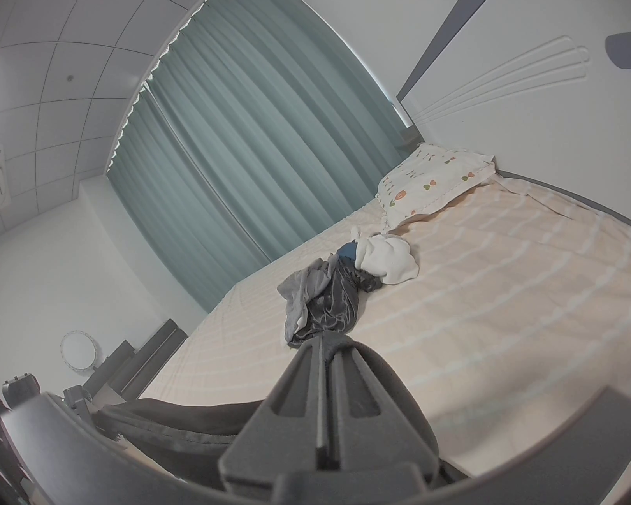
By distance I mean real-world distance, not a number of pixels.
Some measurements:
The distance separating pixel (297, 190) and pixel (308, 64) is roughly 1.044m.
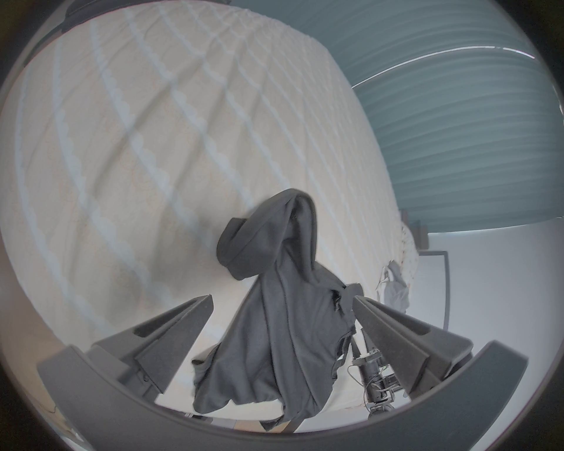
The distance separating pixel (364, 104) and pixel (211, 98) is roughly 1.424m.
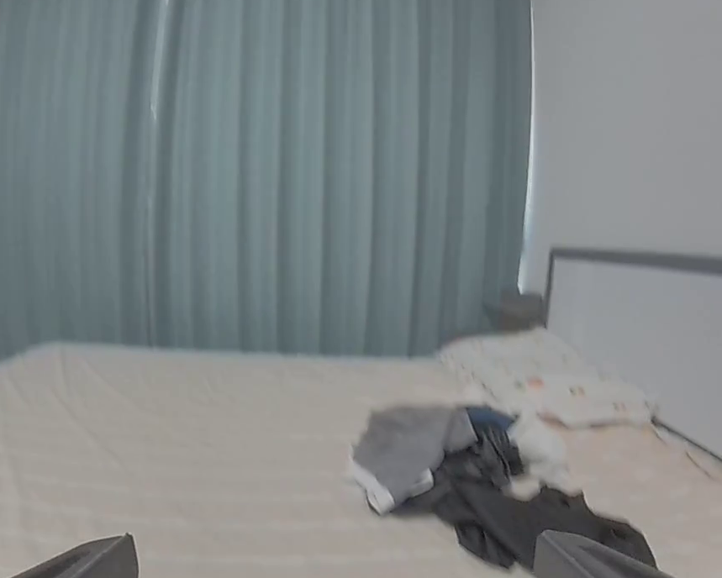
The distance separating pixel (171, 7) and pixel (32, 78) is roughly 0.771m.
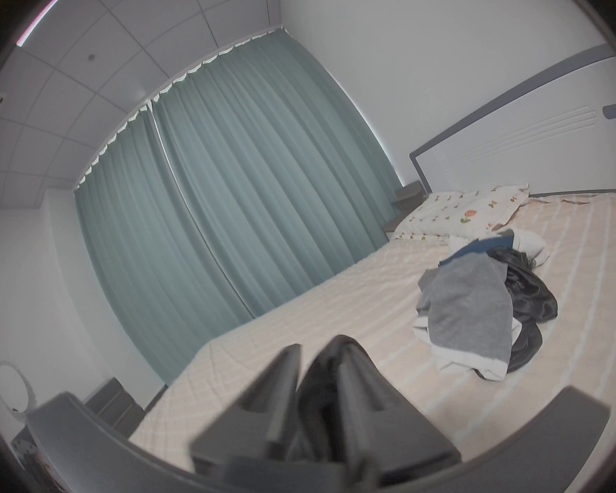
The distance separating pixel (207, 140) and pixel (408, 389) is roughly 1.950m.
